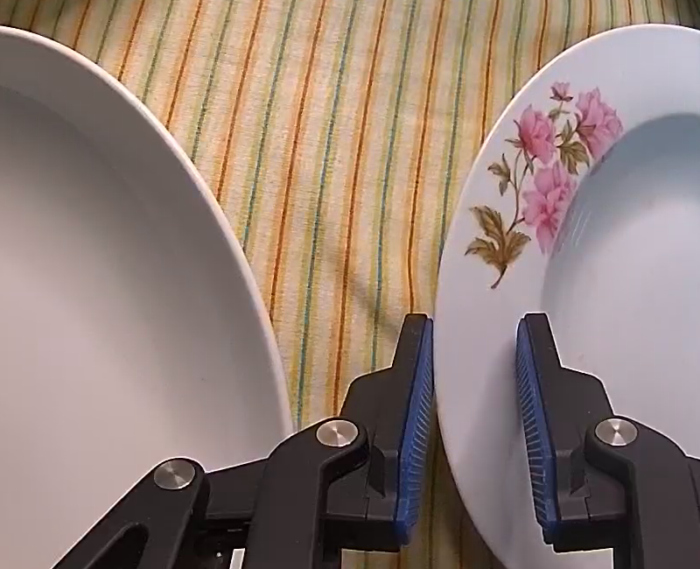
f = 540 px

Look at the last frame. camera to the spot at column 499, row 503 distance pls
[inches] 4.6 inches
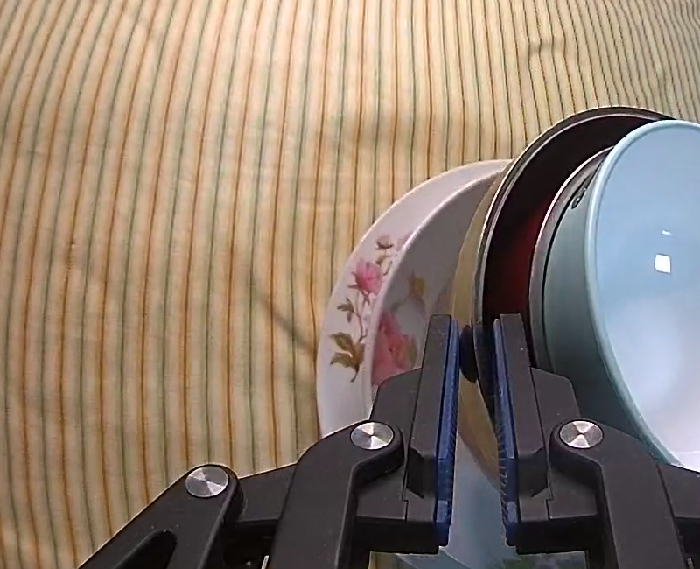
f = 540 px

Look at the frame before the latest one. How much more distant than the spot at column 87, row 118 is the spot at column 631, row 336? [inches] 1.4 inches
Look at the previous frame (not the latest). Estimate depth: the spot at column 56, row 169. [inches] 4.8 inches
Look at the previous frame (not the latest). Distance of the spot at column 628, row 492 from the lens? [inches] 2.6 inches
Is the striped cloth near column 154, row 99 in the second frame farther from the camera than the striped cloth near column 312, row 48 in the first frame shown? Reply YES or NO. YES
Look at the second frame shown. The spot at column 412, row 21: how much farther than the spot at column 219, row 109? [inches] 1.4 inches
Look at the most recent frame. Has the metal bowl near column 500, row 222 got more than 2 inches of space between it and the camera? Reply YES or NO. YES
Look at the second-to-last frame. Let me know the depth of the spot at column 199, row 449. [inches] 5.0 inches
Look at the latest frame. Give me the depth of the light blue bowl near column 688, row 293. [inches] 5.2 inches
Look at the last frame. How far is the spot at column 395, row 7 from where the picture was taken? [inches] 10.6 inches
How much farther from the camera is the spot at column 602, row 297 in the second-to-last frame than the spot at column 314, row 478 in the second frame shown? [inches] 2.7 inches
